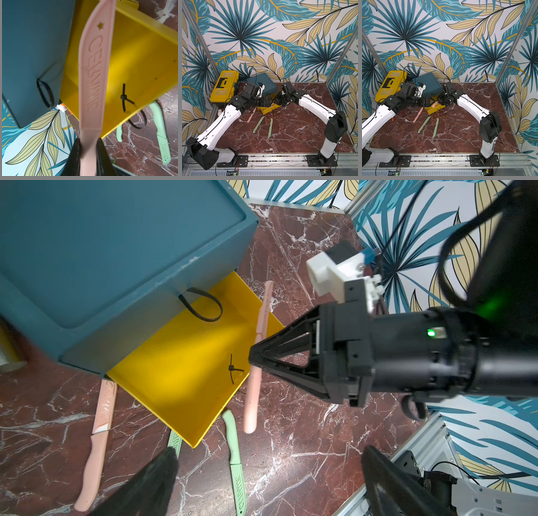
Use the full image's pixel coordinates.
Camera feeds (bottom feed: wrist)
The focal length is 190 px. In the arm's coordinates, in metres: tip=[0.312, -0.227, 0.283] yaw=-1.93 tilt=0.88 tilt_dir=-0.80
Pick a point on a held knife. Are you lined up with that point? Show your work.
Held knife: pixel (251, 401)
Where the gripper would land, going straight down: (198, 423)
Gap right in the image ≈ 0.020 m
Gap up in the image ≈ 0.028 m
Image right, in the arm's axes = (cos(yaw), sin(yaw)) = (cos(-1.93), sin(-1.93)) = (-0.352, -0.936)
Image up, in the arm's axes = (-sin(yaw), cos(yaw)) = (0.936, -0.352)
Move = gap right · image right + gap up · image up = 0.020 · (-0.352, -0.936) + 0.028 · (0.936, -0.352) = (0.019, -0.029) m
Target = tip + move = (0.312, -0.227) + (0.019, -0.029) = (0.331, -0.256) m
Distance to move = √(0.019² + (-0.029)²) = 0.035 m
Lined up (within 0.02 m)? 0.035 ≥ 0.02, so no
